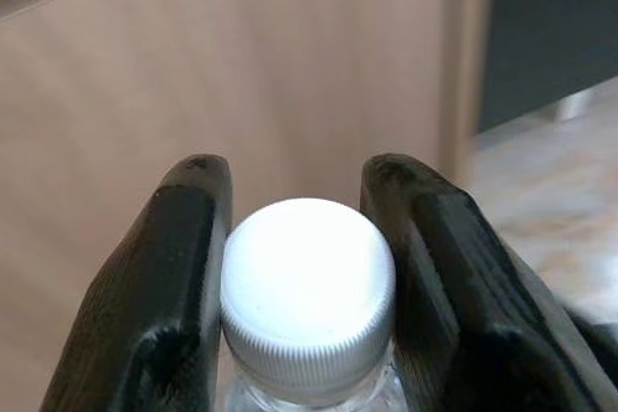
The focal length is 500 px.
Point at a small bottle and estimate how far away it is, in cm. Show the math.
Pixel: (309, 276)
Edges: (223, 318), (391, 315)
Span in the image = √((391 − 223)² + (318 − 315)²) = 168 px
Physical span ≈ 2.5 cm
Depth = focal length × physical span ÷ span in the image = 500 × 2.5 ÷ 168 = 7.4 cm
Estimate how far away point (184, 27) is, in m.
0.211
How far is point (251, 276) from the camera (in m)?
0.076
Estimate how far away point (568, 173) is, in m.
0.839
